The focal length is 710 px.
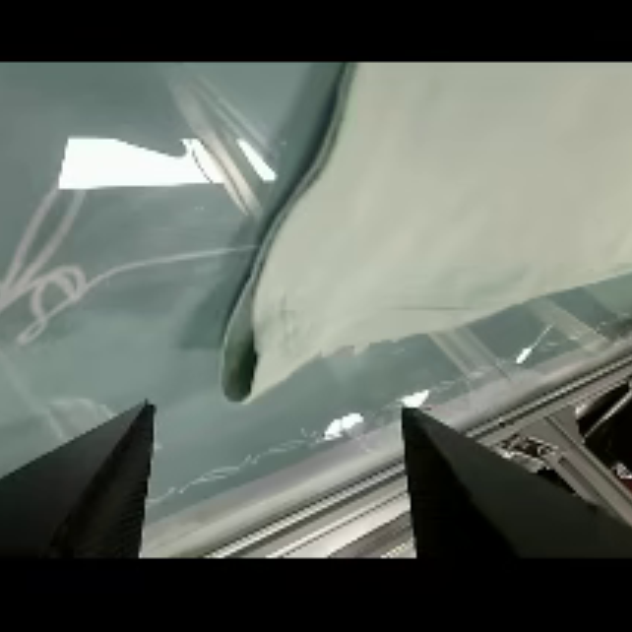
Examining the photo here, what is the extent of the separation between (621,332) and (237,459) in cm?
36.4

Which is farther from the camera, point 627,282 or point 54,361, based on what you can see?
point 627,282

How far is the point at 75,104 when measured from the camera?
0.13 metres

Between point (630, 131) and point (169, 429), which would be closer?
point (169, 429)

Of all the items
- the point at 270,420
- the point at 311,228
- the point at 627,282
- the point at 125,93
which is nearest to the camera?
the point at 125,93

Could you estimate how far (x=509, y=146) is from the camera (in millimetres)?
237

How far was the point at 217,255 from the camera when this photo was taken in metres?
0.18

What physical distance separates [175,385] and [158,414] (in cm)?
1.4

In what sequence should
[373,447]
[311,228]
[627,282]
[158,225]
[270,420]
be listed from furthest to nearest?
[627,282] > [373,447] > [270,420] > [311,228] > [158,225]

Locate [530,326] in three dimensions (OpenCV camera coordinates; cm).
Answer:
(11.6, 0.6, 38.9)

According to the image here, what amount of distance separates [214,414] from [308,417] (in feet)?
0.20

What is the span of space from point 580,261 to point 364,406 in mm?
137

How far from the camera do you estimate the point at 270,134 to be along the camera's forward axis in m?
0.17

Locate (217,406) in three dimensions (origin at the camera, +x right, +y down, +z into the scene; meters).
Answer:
(-0.034, 0.031, 0.240)

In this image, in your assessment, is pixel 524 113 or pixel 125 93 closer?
pixel 125 93

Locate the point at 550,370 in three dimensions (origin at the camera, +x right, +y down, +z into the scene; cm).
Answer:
(16.0, 3.7, 49.1)

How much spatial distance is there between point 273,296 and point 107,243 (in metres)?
0.07

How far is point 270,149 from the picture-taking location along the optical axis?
6.66 inches

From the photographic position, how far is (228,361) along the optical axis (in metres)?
0.22

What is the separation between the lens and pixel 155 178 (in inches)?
6.05

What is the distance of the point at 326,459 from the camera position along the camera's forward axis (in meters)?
0.34

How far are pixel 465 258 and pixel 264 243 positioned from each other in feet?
0.37

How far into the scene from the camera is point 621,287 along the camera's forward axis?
453mm
